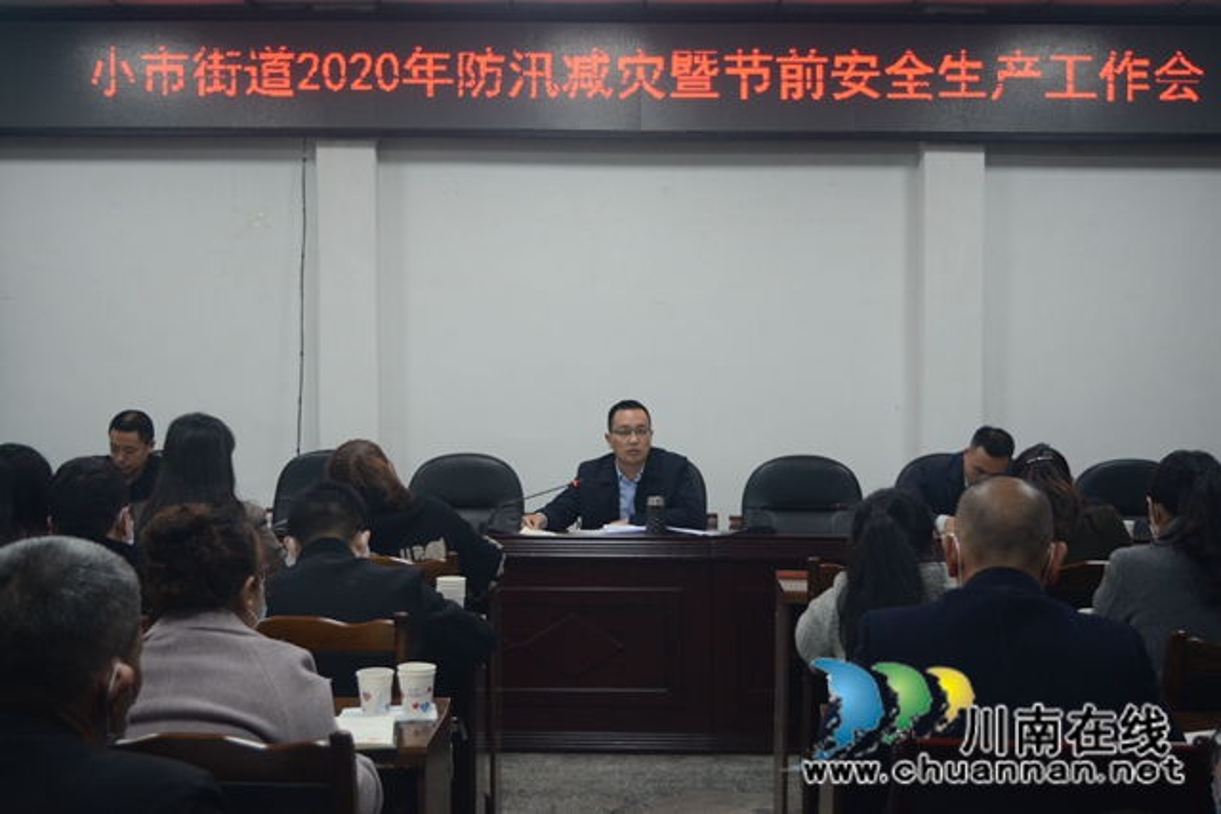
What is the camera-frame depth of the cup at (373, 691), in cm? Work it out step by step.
Edge pixels: (375, 667), (375, 715)
True size parallel to the image plane ≈ 9.4 cm
Size in pixels = 715 - 667 = 48 px
Focal length ≈ 1730 px
Distance from the camera = focal length × true size / size in pixels = 1730 × 9.4 / 48 = 338.8 cm
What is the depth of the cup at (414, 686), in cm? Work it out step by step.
Edge pixels: (416, 661), (416, 716)
True size parallel to the image plane ≈ 10.6 cm
Size in pixels = 716 - 661 = 55 px
Distance from the camera = focal length × true size / size in pixels = 1730 × 10.6 / 55 = 333.4 cm
